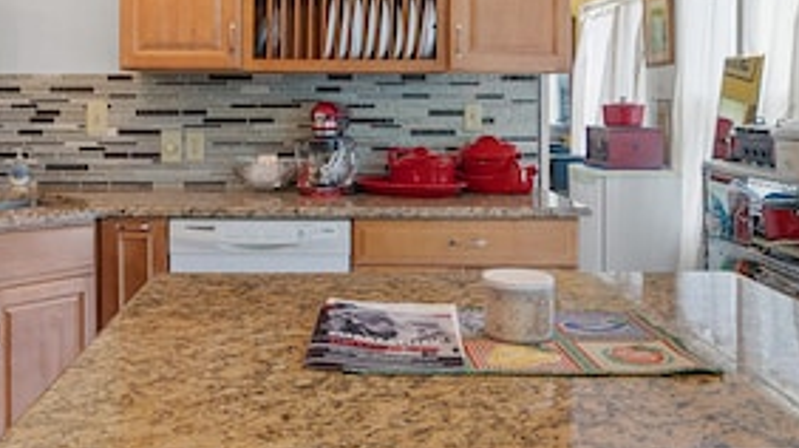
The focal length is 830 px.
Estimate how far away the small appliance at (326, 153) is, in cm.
329.7
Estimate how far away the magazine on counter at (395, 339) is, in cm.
117.0
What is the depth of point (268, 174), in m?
3.271
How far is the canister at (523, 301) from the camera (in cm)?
115.5
